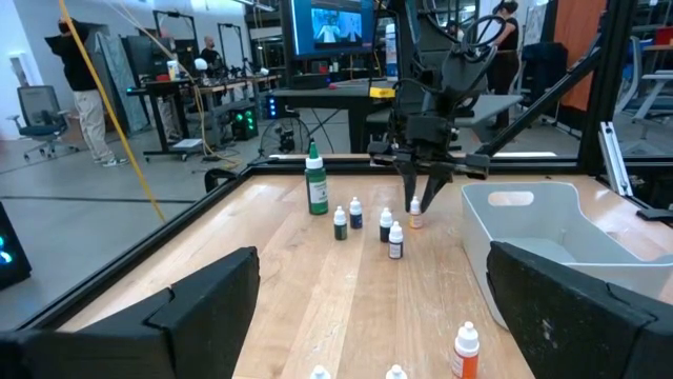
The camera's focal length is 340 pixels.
> With a barrier placed midway between the small orange bottle at (466, 348) and the green bottle at (317, 175), which side of it in the image, right or left, would the arm reach to grab the small orange bottle at (466, 348)?
right
> Is it wrong to say that the small orange bottle at (466, 348) sits left of the green bottle at (317, 175) from the camera's point of view?
yes
> Dragging both straight at the camera, does the green bottle at (317, 175) reach it before the small orange bottle at (466, 348)?
no
